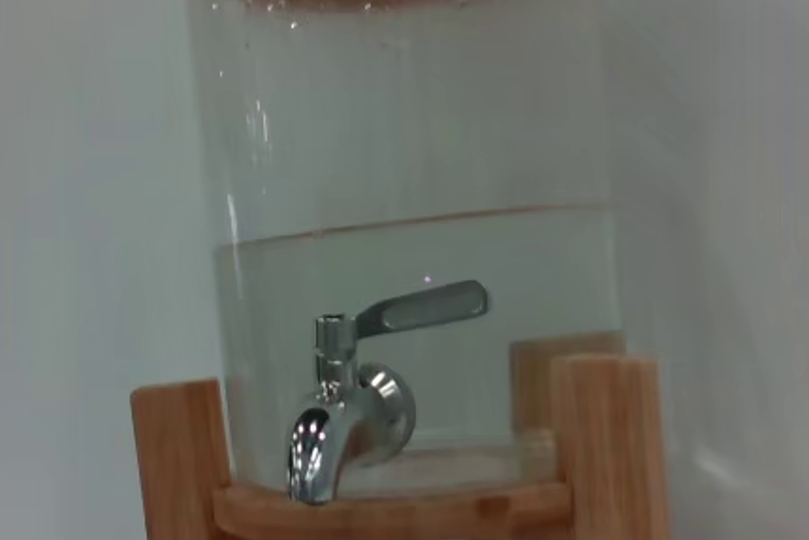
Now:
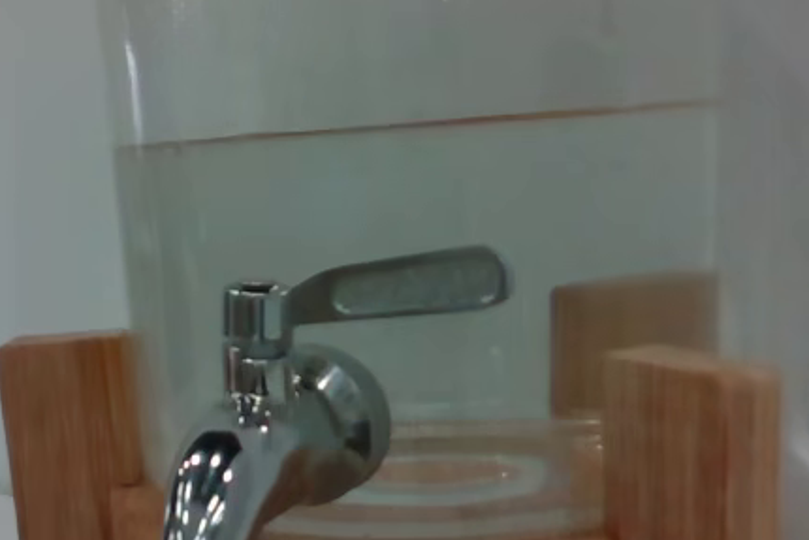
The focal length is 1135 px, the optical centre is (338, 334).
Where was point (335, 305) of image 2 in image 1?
[385, 323]
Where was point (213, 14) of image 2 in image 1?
[286, 158]
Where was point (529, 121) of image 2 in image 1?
[491, 216]
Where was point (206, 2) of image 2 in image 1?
[281, 151]
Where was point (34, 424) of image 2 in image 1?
[157, 444]
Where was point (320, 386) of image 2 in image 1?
[373, 384]
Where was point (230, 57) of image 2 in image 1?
[298, 184]
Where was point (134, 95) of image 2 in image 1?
[230, 212]
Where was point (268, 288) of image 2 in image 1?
[341, 316]
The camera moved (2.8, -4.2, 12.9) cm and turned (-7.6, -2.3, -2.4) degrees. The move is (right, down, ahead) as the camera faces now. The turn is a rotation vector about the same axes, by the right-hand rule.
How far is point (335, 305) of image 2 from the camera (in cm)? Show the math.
Match in image 1: (385, 323)
Lens distortion: small
Without the rotation = (385, 323) rotated by (7.6, 2.3, 2.4) degrees = (435, 174)
Shift in y = 174 - 305 = -131 px
Pixels from centre = 174 - 334 = -160 px
Depth = (focal length * move down - pixels from centre * move ahead) / shift = (1135 * (-4.2) - (-160) * 12.9) / (-131) = (-4767 - (-2064)) / (-131) = -2703 / (-131) = 20.6 cm
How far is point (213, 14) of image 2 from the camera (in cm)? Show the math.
Match in image 1: (286, 158)
Lens distortion: small
Without the rotation = (286, 158) rotated by (7.6, 2.3, 2.4) degrees = (342, -1)
Shift in x = 342 - 213 = 129 px
Pixels from centre = 342 - 338 = 4 px
Depth = (focal length * move right - pixels from centre * move ahead) / shift = (1135 * 2.8 - 4 * 12.9) / 129 = (3178 - 51.6) / 129 = 3126.4 / 129 = 24.2 cm
